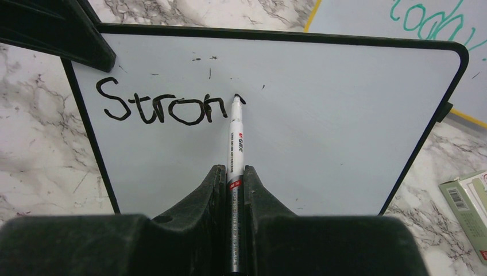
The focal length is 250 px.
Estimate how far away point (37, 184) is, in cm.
29.3
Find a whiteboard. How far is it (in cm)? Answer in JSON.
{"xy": [340, 108], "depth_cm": 21.1}
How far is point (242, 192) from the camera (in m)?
0.105
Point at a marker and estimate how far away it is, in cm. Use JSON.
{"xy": [235, 161], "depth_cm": 13.4}
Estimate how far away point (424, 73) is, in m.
0.197
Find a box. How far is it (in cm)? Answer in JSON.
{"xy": [464, 192], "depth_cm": 32.7}
